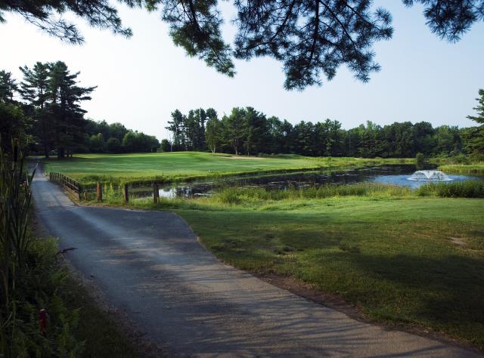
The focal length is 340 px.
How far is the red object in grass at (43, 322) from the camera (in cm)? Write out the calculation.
Edges: (42, 308), (44, 333)
Physical span ≈ 21.8 cm
Span in the image = √((44 − 42)² + (333 − 308)²) = 25 px
Distance from the camera = focal length × physical span / span in the image = 340 × 21.8 / 25 = 296.5 cm
